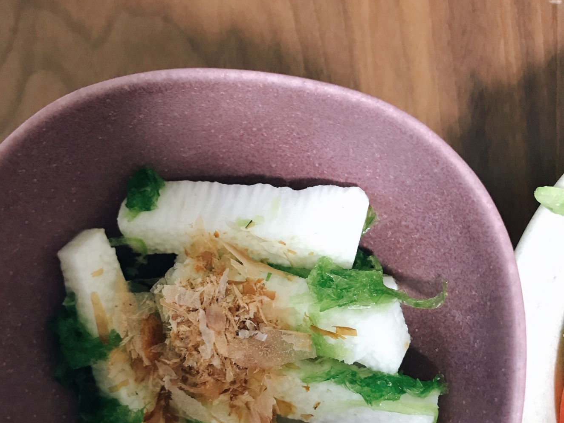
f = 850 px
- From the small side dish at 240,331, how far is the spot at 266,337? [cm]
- 0.5 cm.
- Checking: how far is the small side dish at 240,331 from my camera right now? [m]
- 0.173 m.
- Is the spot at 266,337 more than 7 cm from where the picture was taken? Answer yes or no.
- Yes.
